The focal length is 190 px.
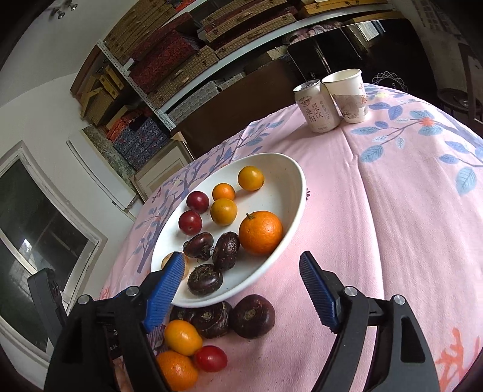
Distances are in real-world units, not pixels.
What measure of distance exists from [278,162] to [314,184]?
6.6 cm

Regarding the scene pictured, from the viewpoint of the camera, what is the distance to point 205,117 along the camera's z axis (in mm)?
1073

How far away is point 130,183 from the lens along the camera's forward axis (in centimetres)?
141.2

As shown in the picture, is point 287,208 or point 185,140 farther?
point 185,140

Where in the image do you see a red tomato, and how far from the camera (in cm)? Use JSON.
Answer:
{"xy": [210, 358], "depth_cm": 11.6}

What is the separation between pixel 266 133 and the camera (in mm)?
428

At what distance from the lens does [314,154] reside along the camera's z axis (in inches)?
10.46

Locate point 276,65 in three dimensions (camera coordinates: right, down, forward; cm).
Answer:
(18.5, -78.1, 81.0)

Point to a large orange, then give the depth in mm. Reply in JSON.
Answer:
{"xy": [261, 232], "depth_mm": 165}

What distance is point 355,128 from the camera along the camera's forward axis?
9.54 inches

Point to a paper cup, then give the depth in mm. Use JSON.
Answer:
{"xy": [347, 95], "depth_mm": 218}

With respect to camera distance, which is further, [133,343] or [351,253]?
[351,253]

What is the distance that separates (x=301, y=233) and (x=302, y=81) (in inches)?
40.04

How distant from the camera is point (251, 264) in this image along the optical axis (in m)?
0.19

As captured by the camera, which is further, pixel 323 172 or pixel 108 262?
pixel 108 262

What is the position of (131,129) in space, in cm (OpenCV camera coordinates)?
(-91.8, -62.7, 124.7)

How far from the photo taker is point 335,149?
0.24m

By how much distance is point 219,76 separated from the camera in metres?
1.00

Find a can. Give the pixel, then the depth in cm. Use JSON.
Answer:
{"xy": [317, 107], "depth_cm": 26.1}

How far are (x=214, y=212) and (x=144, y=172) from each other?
4.346 feet

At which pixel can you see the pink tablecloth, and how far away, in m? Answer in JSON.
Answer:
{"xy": [392, 211], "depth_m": 0.131}

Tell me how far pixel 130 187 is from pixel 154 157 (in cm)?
43.5
